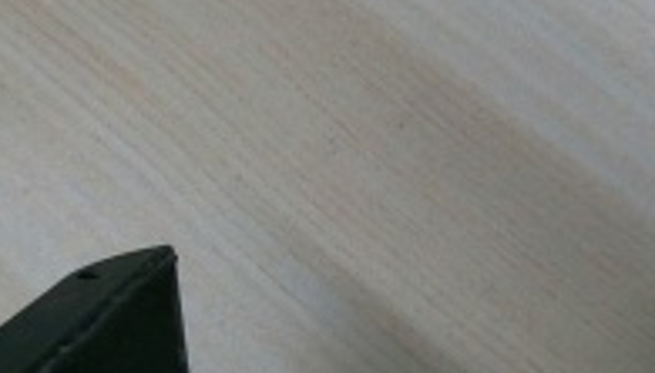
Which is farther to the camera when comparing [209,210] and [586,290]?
[209,210]

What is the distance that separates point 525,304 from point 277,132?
0.185 feet

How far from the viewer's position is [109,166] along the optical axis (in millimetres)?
149

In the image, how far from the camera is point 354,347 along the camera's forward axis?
128 mm

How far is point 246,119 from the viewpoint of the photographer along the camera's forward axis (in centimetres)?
14.4

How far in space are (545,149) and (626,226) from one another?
20 mm

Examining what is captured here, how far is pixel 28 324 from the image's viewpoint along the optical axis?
0.251ft

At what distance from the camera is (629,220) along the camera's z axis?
0.398 ft

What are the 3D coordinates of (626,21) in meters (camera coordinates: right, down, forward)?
(0.055, -0.031, 0.130)

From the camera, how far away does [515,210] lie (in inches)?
5.00

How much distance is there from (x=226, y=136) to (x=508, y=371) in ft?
0.225

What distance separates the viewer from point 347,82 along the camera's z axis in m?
0.141

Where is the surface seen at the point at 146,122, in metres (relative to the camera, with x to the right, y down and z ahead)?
(-0.034, -0.012, 0.150)

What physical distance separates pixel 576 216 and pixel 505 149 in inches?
0.70

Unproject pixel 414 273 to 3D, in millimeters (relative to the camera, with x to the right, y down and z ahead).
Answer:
(16, 16, 129)

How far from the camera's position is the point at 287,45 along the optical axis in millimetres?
146

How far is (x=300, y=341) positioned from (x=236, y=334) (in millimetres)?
12

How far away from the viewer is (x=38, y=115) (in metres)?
0.156

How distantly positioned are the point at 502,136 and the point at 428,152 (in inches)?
0.55
